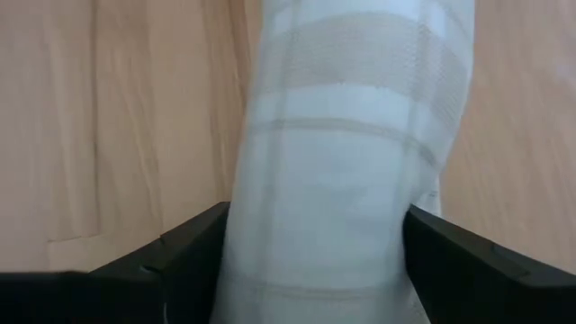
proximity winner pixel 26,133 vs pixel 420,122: Pixel 420,122.
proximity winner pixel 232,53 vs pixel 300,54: Pixel 300,54.
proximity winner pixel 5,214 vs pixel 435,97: Pixel 435,97.
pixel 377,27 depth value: 8.4 cm.
